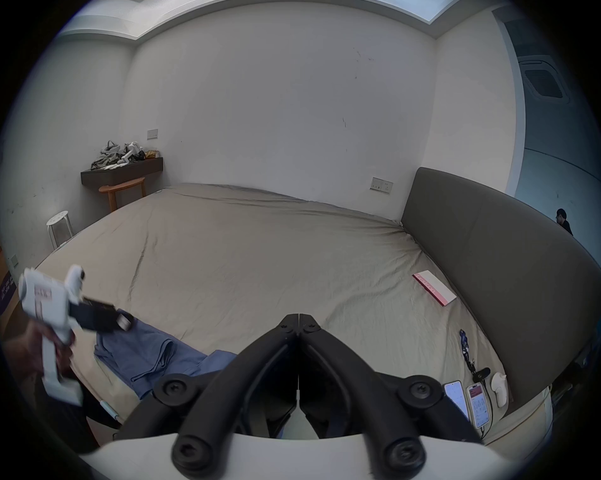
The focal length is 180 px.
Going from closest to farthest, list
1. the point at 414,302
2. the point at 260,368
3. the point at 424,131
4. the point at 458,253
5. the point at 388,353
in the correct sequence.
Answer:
the point at 260,368 → the point at 388,353 → the point at 414,302 → the point at 458,253 → the point at 424,131

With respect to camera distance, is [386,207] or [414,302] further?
[386,207]

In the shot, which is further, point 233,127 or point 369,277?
point 233,127

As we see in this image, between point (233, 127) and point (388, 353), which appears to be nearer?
point (388, 353)

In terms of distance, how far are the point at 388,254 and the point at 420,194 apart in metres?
0.623

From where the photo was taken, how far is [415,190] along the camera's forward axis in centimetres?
113.8

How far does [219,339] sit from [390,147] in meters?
1.485

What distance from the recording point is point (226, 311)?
1.364 ft

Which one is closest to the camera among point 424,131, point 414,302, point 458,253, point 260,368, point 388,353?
point 260,368

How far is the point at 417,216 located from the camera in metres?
1.086

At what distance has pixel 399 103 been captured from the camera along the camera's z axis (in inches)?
37.22

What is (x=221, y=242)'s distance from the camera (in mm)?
685

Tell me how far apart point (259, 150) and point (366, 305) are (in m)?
1.267

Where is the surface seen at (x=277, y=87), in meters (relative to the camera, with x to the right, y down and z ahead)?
(-0.171, -1.132, 0.998)

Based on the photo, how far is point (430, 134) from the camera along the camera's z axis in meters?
0.991

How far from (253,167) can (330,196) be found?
2.125 ft

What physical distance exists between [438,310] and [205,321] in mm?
778

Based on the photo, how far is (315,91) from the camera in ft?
3.269

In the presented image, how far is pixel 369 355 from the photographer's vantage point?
360 mm

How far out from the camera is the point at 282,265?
0.627 meters

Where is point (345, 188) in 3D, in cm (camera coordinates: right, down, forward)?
(34.4, -40.0, 131.6)

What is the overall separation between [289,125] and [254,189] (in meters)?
0.569

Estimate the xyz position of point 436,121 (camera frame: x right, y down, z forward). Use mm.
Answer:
(1029, -897, 886)
